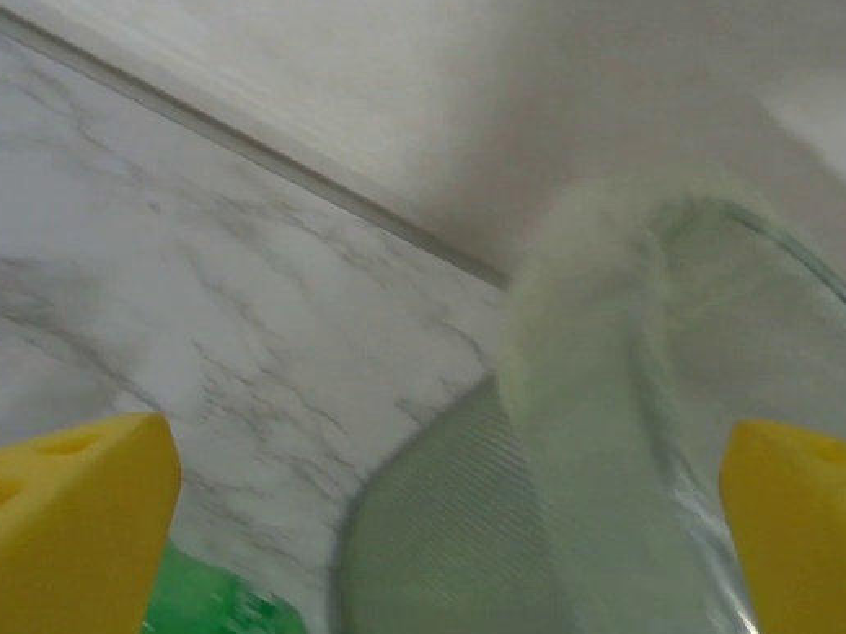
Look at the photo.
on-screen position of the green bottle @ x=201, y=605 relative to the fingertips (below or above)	below
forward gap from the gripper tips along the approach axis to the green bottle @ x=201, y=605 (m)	0.10
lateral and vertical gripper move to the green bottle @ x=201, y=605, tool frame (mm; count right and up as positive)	(-115, -214)
